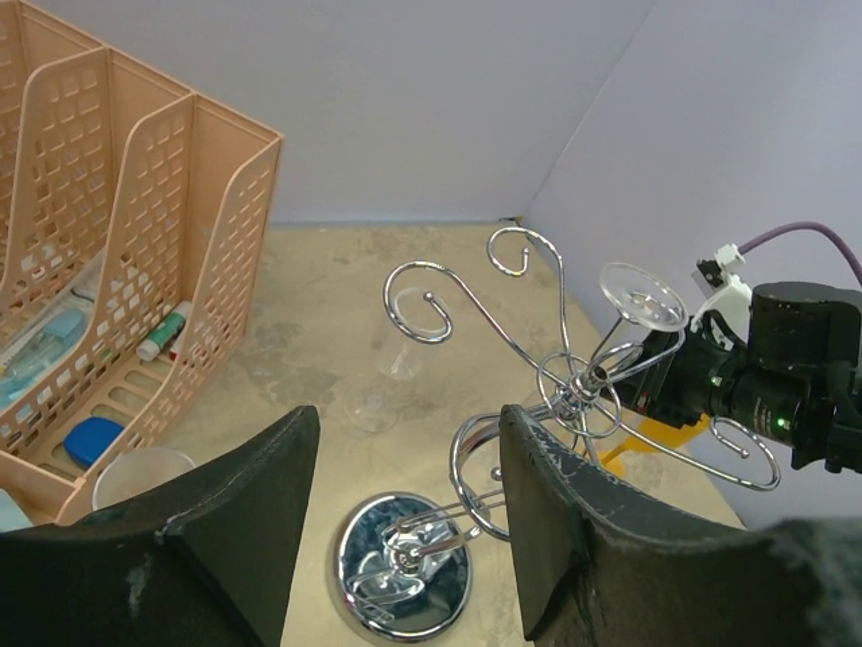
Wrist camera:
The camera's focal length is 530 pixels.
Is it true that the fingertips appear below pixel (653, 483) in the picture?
No.
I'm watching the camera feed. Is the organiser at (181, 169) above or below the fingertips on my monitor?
Above.
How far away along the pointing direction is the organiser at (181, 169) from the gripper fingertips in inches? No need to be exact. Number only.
13
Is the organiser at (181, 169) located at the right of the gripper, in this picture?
No.
